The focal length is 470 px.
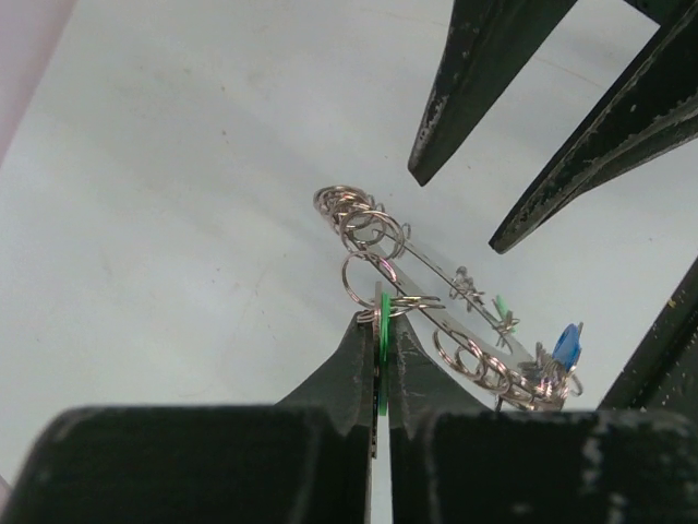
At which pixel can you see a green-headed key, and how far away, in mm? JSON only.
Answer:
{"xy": [384, 329], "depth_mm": 122}

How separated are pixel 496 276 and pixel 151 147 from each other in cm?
39.2

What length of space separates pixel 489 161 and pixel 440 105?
0.288m

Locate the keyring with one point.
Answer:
(462,325)

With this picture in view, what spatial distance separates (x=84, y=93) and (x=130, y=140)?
3.67 inches

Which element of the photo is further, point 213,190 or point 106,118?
point 106,118

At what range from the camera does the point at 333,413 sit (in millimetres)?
74

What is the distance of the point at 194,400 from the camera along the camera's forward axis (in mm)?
491

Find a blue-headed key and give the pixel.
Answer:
(568,344)

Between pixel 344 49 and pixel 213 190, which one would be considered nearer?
pixel 344 49

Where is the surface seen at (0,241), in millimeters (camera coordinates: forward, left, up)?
(609, 425, 25)

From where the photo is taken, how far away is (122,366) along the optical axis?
1.735 ft

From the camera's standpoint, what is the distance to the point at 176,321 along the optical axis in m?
0.505

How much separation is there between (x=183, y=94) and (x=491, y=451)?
0.552 metres

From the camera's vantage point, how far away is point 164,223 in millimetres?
517

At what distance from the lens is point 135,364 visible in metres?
0.522

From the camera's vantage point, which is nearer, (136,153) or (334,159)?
(334,159)

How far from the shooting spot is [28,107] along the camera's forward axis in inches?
23.71

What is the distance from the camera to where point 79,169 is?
1.860 ft

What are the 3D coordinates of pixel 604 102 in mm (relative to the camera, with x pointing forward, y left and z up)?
(96, -55, 35)
